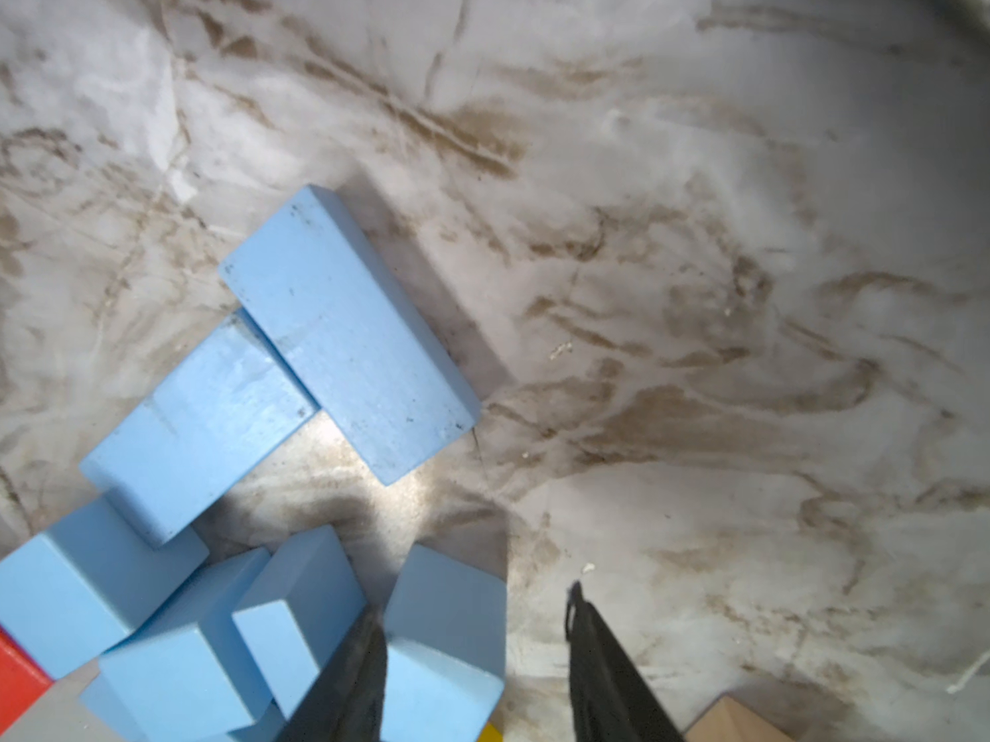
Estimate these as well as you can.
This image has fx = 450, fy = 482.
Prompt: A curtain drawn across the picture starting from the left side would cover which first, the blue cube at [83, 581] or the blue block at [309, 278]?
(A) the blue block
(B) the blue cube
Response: (B)

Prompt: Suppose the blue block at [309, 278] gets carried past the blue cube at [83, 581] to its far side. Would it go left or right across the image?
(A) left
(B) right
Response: (A)

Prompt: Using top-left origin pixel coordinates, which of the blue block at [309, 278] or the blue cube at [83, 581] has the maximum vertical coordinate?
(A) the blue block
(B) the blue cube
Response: (B)

